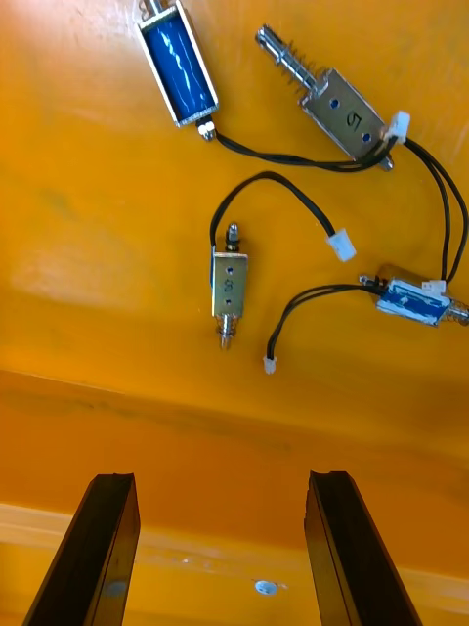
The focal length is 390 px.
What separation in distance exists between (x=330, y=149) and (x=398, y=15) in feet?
0.14

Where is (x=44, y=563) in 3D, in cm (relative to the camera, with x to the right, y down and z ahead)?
(-14.7, 21.2, 30.9)

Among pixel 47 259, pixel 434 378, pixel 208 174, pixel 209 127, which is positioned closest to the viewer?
pixel 209 127

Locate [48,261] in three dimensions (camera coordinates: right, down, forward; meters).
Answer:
(-0.078, -0.018, 0.168)

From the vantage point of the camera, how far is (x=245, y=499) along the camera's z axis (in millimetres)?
177

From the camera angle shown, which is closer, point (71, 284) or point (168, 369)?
point (71, 284)

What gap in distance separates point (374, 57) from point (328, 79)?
23mm

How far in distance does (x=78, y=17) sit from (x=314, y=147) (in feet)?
0.29

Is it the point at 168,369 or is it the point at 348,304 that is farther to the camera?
the point at 168,369

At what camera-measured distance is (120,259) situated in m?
0.17

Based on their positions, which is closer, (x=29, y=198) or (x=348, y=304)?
(x=29, y=198)

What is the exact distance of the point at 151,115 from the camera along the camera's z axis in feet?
0.45

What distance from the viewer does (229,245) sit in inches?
5.96

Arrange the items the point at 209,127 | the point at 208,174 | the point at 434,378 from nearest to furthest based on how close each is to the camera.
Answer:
the point at 209,127
the point at 208,174
the point at 434,378

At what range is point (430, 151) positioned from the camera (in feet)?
0.46

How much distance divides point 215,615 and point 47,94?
41.5 centimetres

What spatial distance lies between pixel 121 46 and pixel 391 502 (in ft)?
0.76

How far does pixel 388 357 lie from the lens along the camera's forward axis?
0.617 ft

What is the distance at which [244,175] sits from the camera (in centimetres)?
14.6

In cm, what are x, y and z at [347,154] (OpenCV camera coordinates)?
(4.5, -5.5, 14.0)

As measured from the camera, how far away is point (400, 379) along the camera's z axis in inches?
7.67

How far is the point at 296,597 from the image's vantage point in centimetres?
31.8

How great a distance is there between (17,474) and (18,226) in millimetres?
106
